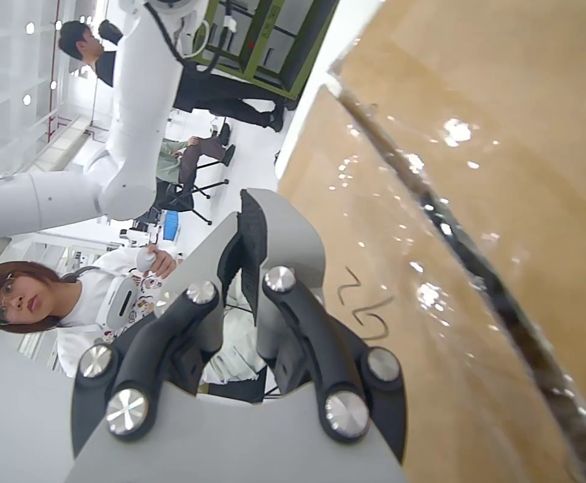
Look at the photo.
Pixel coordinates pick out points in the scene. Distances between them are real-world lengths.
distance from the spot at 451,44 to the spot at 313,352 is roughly fifteen centimetres
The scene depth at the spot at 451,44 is thirteen centimetres.
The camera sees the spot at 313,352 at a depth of seven centimetres.
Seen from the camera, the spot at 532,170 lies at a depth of ten centimetres.
